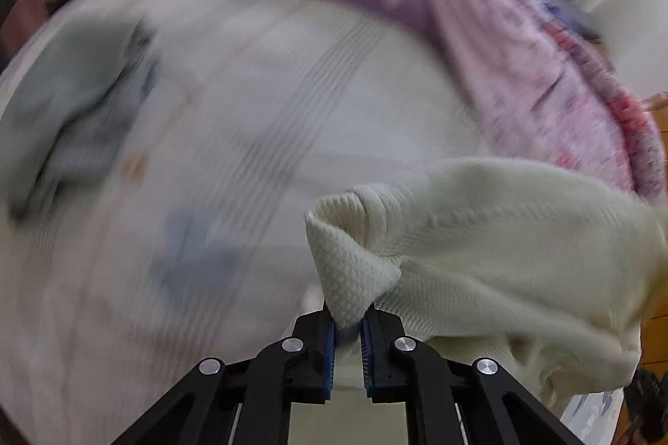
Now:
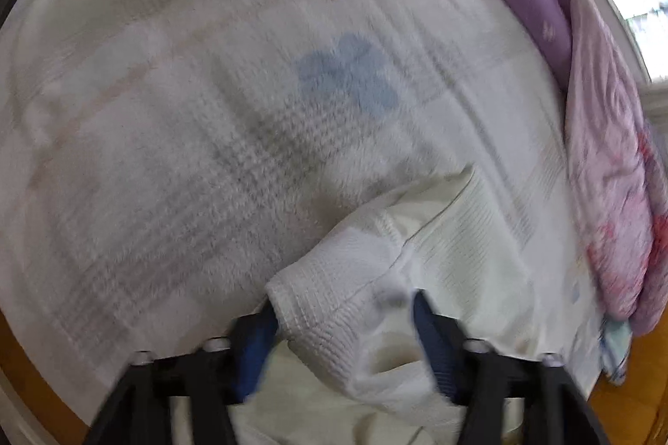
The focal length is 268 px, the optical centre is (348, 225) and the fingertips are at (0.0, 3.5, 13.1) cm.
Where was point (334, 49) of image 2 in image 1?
[163, 248]
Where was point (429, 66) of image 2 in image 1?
[254, 181]
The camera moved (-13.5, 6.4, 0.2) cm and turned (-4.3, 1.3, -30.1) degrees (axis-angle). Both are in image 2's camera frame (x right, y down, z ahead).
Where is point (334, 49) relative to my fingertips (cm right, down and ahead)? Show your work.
In image 1: (163, 248)
Lens distortion: too large to triangulate
Depth by eye: about 18.5 cm
Right of the camera: about -1.1 cm
Down from the camera: about -14.4 cm
From the fingertips = (right, down, depth) - fingertips = (-1.1, -14.4, 18.5) - (0.0, 3.5, 13.1) = (-1.1, -17.9, 5.4) cm
Would closing now pinch that exact spot? no
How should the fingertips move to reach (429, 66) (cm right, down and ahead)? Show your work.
In image 1: (254, 181)
Lens distortion: too large to triangulate
Depth by eye: about 22.5 cm
Right of the camera: about 8.1 cm
Down from the camera: about -16.0 cm
From the fingertips = (right, down, depth) - fingertips = (8.1, -16.0, 22.5) - (0.0, 3.5, 13.1) = (8.1, -19.5, 9.4) cm
Would closing now pinch that exact spot? no
